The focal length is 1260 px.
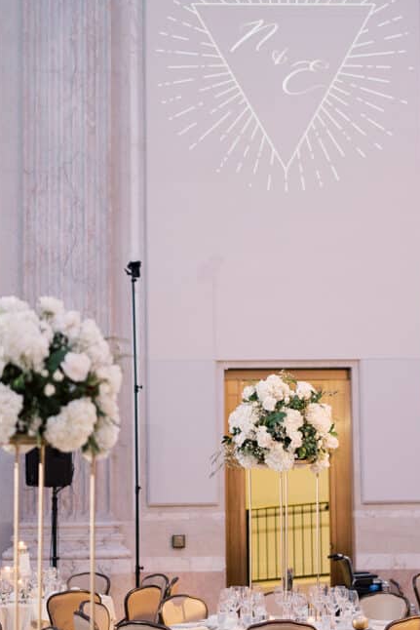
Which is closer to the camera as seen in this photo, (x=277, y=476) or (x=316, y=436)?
(x=316, y=436)

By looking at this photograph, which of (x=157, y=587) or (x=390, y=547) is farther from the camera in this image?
(x=390, y=547)

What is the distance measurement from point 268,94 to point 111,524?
15.6 ft

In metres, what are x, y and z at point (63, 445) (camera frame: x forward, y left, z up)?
(4.26, 0.49, -0.44)

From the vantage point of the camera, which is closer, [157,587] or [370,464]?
[157,587]

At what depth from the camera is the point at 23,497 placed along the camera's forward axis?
41.2 feet

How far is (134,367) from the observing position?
12.5m

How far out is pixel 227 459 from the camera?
9.34 m

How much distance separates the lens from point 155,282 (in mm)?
12928

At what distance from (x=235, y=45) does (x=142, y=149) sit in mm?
1516

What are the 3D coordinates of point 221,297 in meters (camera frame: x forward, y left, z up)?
(13.02, -0.12, 0.18)

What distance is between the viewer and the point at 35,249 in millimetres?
12796

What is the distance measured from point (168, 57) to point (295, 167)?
5.80ft

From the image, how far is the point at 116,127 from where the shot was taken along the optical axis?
520 inches

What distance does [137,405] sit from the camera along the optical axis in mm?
12705

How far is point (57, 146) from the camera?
13.0m

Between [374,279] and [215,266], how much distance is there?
5.49 feet

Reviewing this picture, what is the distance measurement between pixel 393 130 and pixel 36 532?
5.60m

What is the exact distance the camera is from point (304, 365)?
13.1m

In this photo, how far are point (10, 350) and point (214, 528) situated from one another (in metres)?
8.84

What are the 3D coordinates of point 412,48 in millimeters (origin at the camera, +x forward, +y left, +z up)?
(13557, -2172, 2854)
